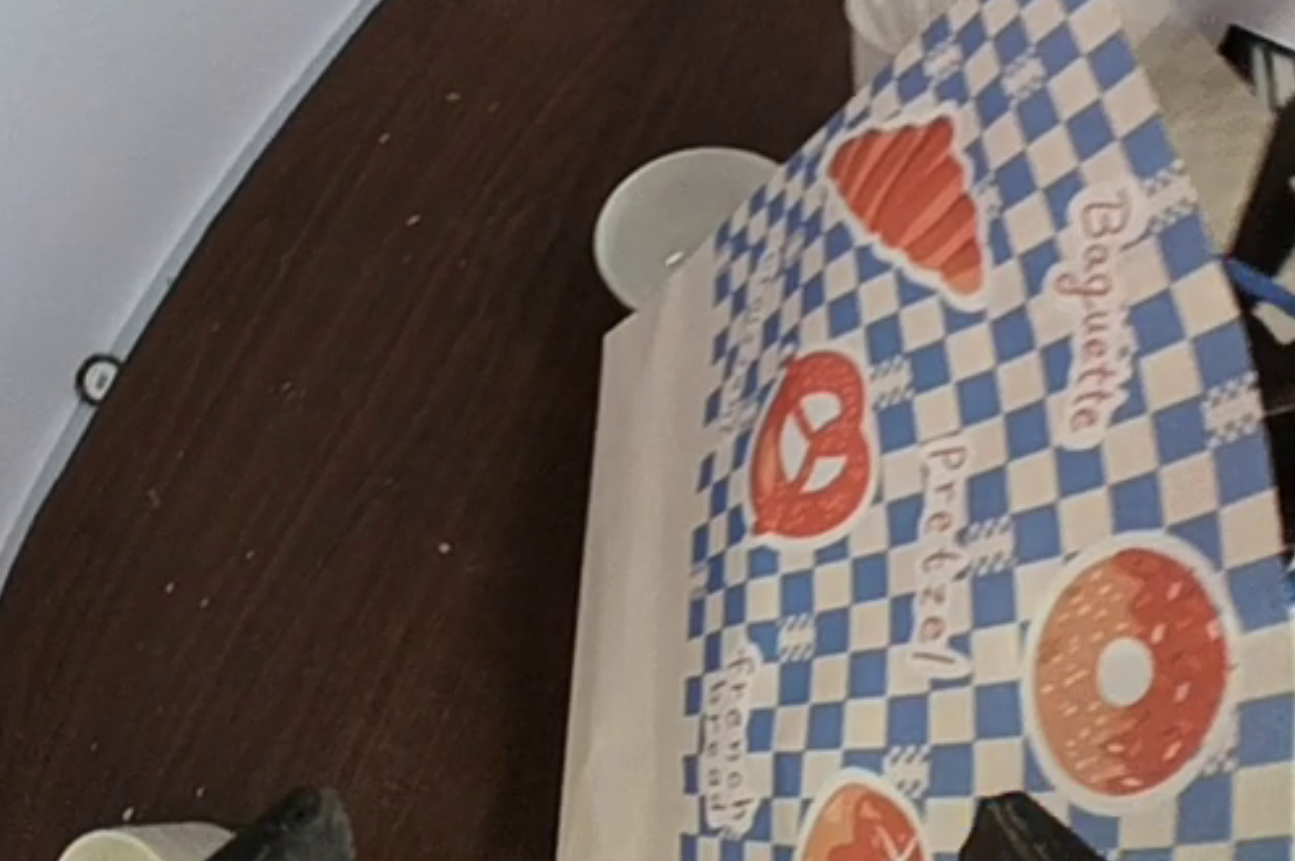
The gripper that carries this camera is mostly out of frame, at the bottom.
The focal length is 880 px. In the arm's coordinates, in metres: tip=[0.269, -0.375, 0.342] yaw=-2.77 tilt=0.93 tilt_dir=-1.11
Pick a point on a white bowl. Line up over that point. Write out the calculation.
White bowl: at (682, 196)
Spot straight below the gripper: (738, 833)
Gap right in the image ≈ -0.018 m
Gap up in the image ≈ 0.330 m
Image right, in the arm's axes = (cos(yaw), sin(yaw)) = (cos(-2.77), sin(-2.77)) = (-0.932, -0.363)
Image up, in the arm's axes = (-sin(yaw), cos(yaw)) = (0.363, -0.932)
Move = gap right × image right + gap up × image up = -0.018 × (-0.932, -0.363) + 0.330 × (0.363, -0.932) = (0.137, -0.301) m
New position = tip + move = (0.269, -0.375) + (0.137, -0.301) = (0.406, -0.676) m
Length of the move = √(0.137² + (-0.301)²) = 0.331 m
Lined up to begin with (within 0.02 m)? 0.331 ≥ 0.02, so no
